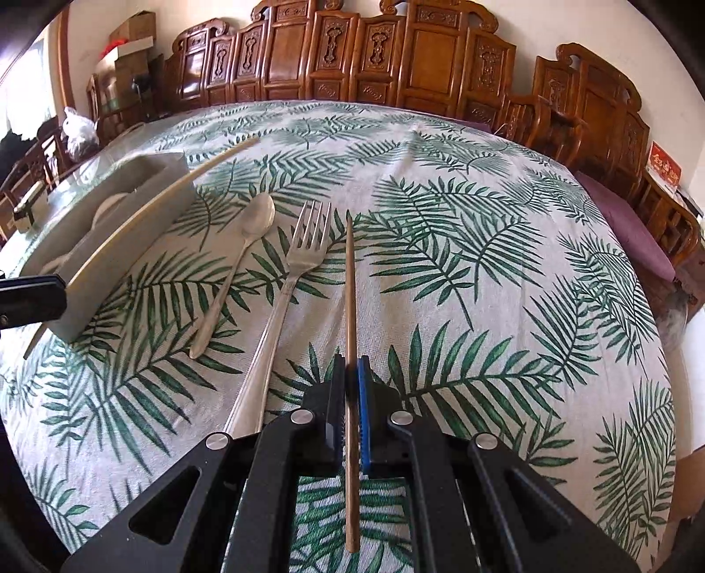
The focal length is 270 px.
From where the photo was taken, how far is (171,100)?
1152 mm

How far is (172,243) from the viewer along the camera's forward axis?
19.4 centimetres

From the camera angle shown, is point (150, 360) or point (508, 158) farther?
point (508, 158)

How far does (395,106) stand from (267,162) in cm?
98.9

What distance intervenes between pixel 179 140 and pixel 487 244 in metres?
0.559

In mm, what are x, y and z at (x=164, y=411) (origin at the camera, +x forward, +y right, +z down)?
(112, -101, 61)

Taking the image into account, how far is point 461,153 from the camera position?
33.9cm

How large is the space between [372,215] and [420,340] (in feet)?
0.387

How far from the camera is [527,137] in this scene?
506 millimetres

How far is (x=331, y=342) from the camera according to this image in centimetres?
14.5

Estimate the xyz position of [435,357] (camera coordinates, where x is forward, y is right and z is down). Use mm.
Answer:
(141, 47, 33)

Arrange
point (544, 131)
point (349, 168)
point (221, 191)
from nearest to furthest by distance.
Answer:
point (221, 191) → point (349, 168) → point (544, 131)

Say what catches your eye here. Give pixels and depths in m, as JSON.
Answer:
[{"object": "thin brown wooden chopstick", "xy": [350, 309], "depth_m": 0.146}, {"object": "small silver metal spoon", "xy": [257, 216], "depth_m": 0.209}, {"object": "silver metal fork", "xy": [304, 251], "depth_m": 0.186}]

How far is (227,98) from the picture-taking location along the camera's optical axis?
43.47 inches

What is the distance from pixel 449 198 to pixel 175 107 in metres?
1.961

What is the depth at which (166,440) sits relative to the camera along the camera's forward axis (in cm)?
10.2

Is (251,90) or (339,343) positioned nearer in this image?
(339,343)

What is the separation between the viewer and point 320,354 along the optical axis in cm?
14.0
